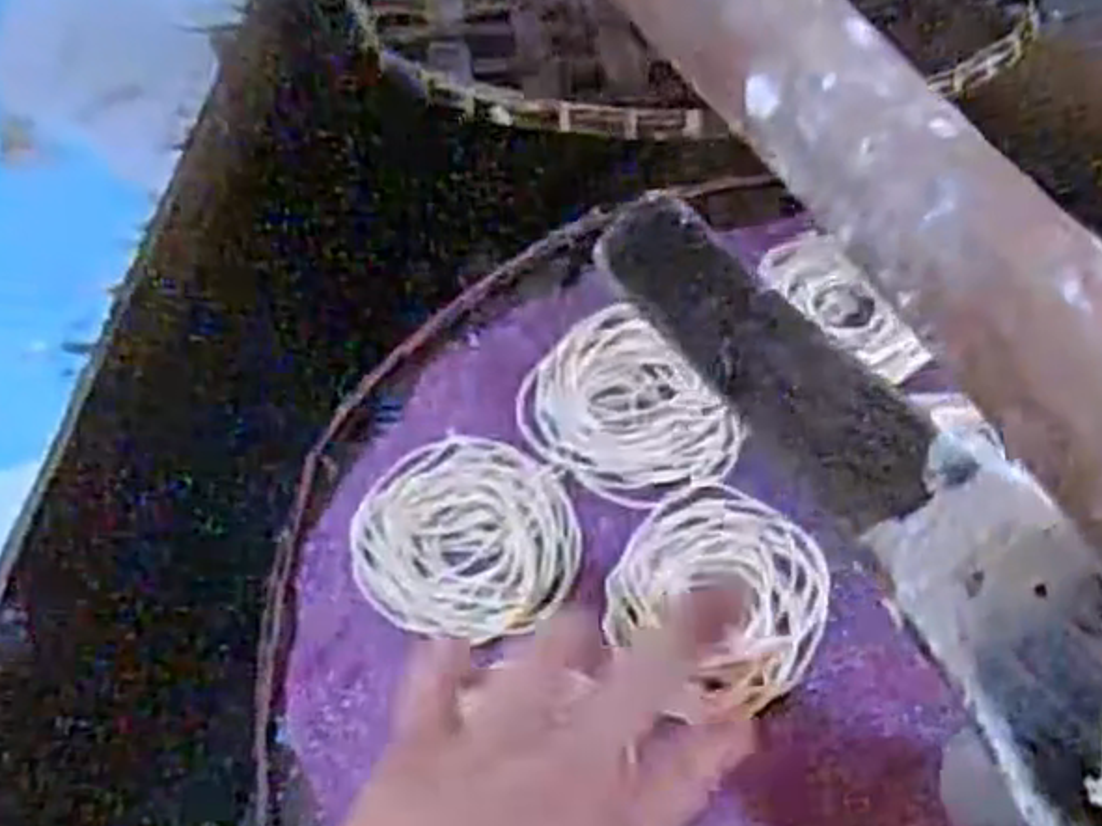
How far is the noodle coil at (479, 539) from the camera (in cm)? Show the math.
Edge pixels: (348, 539), (583, 539)
Real size ~ 8.2 cm
Apparent size = 583 - 348 = 235 px
Focal length ~ 1230 px
Depth = focal length * real size / apparent size = 1230 * 8.2 / 235 = 42.9 cm
